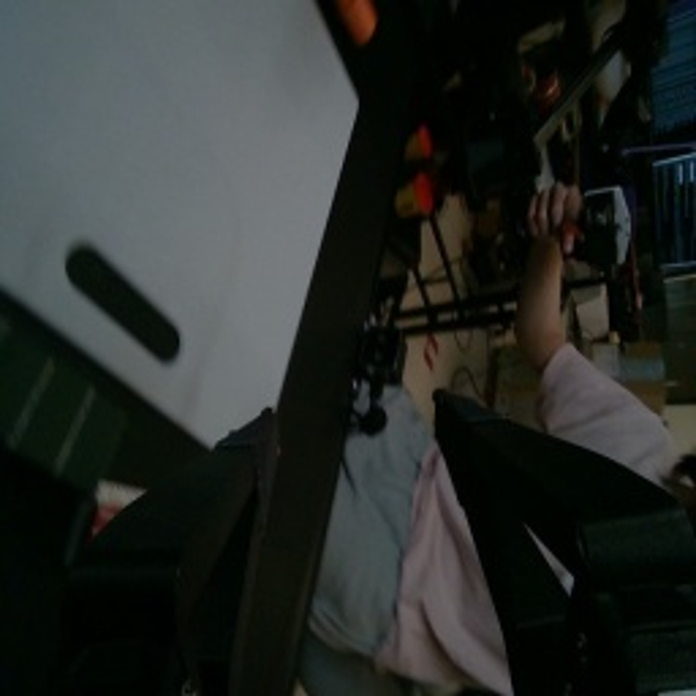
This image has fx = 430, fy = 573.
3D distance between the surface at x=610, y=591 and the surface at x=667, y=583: 10 millimeters
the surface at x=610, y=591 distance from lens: 71 millimeters
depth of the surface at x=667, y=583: 72 millimeters
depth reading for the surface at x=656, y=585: 72 millimeters
